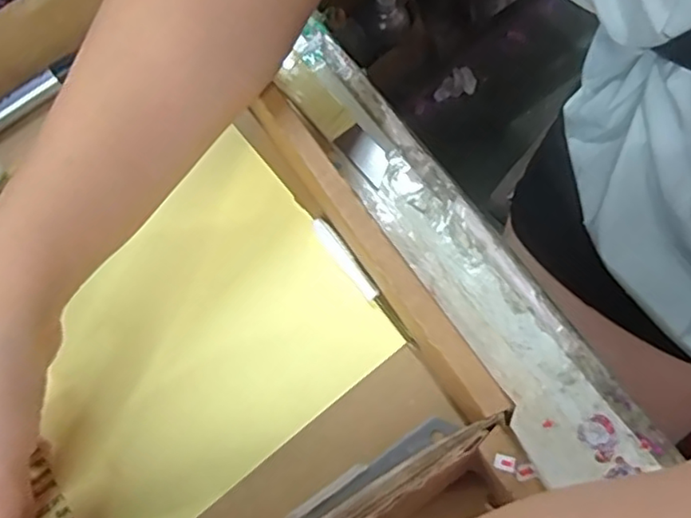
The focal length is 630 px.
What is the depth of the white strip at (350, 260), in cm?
31.9
